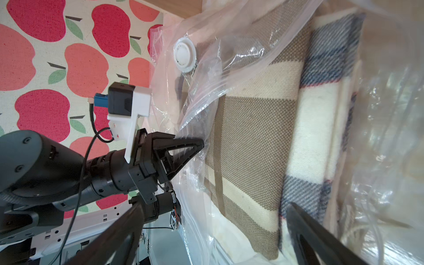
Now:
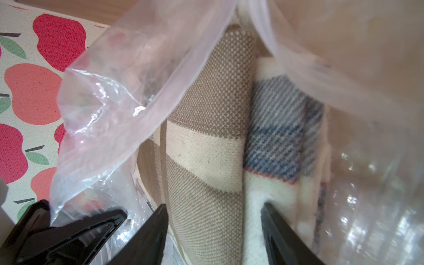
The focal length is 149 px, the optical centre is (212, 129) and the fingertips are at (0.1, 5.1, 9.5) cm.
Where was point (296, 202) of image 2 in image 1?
[338, 94]
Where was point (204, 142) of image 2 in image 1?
[272, 69]
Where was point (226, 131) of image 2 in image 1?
[293, 56]
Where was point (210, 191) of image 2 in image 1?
[273, 102]
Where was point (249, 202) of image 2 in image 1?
[300, 109]
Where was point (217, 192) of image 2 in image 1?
[280, 101]
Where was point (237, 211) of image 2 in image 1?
[292, 114]
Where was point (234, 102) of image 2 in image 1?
[301, 37]
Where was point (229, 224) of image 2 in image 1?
[284, 124]
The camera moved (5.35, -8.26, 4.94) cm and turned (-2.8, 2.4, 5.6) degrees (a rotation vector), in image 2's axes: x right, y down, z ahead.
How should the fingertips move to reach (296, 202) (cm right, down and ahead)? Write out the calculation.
Same point in image 1: (338, 94)
Lens distortion: small
Without the rotation = (338, 94) rotated by (2.8, -2.4, -5.6) degrees = (325, 76)
Parallax in y = 76 − 202 = -126 px
Pixels from centre = 76 − 129 = -53 px
Depth = (focal length × move down − pixels from centre × move ahead) ÷ parallax = (149 × (-8.26) − (-53) × 4.94) ÷ (-126) = (-1230.74 − (-261.82)) ÷ (-126) = -968.92 ÷ (-126) = 7.7 cm
Right of the camera ≈ 4.4 cm
Down from the camera ≈ 3.5 cm
From the fingertips = (right, down, depth) − fingertips = (4.4, 3.5, 7.7) − (0.1, 5.1, 9.5) = (4.3, -1.6, -1.8) cm
Between the fingers? no
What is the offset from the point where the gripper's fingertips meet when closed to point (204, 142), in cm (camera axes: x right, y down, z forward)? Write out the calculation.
Same point in image 1: (272, 69)
Lens distortion: small, but non-square pixels can throw off triangulation
Estimated depth ≈ 10.2 cm
Right of the camera = (x − centre x) × depth ÷ focal length = (204 − 212) × 10.2 ÷ 149 = -0.5 cm
Down from the camera = (y − centre y) × depth ÷ focal length = (142 − 129) × 10.2 ÷ 149 = 0.9 cm
From the fingertips = (right, down, depth) − fingertips = (-0.5, 0.9, 10.2) − (0.1, 5.1, 9.5) = (-0.6, -4.2, 0.7) cm
Between the fingers? no
